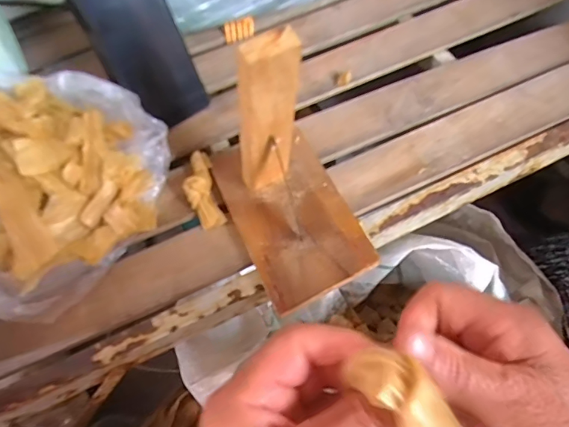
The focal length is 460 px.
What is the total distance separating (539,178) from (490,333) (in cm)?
66.0

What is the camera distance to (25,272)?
1.235 ft

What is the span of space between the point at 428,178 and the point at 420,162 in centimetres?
2.1

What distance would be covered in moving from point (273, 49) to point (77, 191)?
0.804ft

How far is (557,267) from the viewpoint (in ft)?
1.497

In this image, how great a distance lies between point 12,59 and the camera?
514 millimetres

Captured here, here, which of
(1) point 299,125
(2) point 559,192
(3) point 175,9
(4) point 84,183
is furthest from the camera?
(2) point 559,192

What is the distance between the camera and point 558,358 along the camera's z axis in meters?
0.198

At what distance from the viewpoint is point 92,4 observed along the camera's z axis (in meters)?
0.397

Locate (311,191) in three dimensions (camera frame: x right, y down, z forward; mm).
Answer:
(26, -21, 430)

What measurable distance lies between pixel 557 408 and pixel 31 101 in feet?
1.571

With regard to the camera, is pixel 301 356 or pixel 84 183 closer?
pixel 301 356

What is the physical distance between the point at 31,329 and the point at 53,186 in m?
0.126

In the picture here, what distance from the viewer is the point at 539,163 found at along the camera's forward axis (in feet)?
1.550

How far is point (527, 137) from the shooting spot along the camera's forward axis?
0.464 metres

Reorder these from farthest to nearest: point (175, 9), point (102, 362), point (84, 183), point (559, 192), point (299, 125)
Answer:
point (559, 192) → point (175, 9) → point (299, 125) → point (84, 183) → point (102, 362)

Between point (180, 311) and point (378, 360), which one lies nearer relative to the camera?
point (378, 360)

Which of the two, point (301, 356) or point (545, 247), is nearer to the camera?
point (301, 356)

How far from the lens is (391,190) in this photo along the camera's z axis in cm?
44.4

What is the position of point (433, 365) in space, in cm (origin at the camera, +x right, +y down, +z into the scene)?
(6.1, 6.2, 18.7)

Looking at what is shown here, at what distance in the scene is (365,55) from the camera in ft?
1.757

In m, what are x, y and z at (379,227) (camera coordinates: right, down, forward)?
(0.088, 0.013, 0.424)

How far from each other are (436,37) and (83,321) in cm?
49.6
